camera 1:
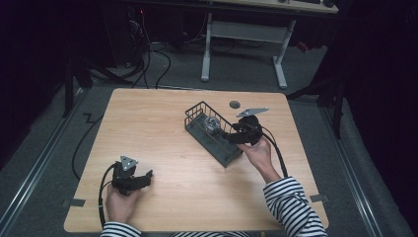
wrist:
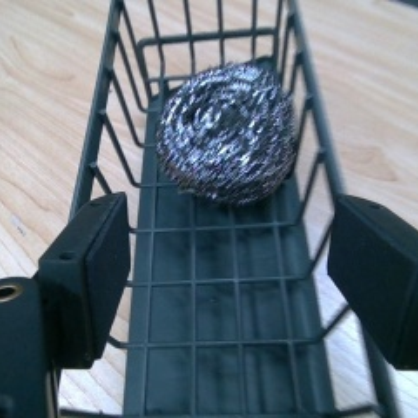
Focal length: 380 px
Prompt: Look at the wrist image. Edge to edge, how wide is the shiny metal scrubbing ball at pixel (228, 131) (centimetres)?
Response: 6.1 centimetres

